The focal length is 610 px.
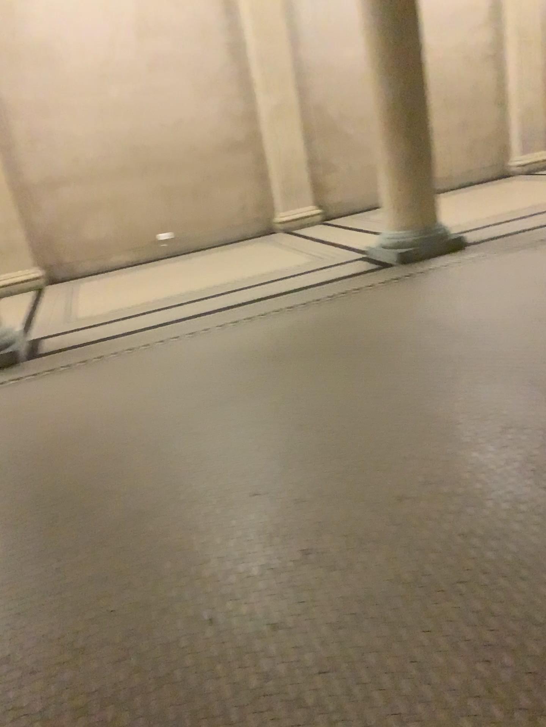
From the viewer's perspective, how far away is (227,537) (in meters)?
2.28

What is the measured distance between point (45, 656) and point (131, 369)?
266 centimetres

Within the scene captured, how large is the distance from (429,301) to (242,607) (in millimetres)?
3170

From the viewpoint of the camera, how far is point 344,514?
7.49 feet

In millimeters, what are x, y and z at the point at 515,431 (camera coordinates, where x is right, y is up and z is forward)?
(1044, -328, 2602)

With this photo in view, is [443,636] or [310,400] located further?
[310,400]

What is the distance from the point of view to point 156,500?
103 inches

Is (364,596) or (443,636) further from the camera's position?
(364,596)

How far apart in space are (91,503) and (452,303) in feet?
9.48

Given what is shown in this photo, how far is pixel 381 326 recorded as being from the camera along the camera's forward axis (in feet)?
13.8

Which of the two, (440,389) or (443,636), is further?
(440,389)

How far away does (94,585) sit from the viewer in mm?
2154

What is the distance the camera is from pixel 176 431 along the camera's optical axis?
3240mm

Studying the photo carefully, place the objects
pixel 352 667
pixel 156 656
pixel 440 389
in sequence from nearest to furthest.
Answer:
pixel 352 667 < pixel 156 656 < pixel 440 389

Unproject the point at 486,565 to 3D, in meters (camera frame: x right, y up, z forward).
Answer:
(0.67, -0.66, 1.90)

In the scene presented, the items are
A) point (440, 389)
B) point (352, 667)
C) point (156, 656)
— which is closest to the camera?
point (352, 667)

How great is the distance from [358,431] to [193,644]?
133 cm

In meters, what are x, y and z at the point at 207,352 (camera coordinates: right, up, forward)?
(-0.47, 0.02, 4.42)

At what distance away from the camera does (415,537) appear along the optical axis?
208 cm

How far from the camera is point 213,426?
322 cm

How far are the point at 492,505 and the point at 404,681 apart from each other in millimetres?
808

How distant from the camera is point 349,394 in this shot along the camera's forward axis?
3.25 metres

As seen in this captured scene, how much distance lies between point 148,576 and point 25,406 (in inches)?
90.0
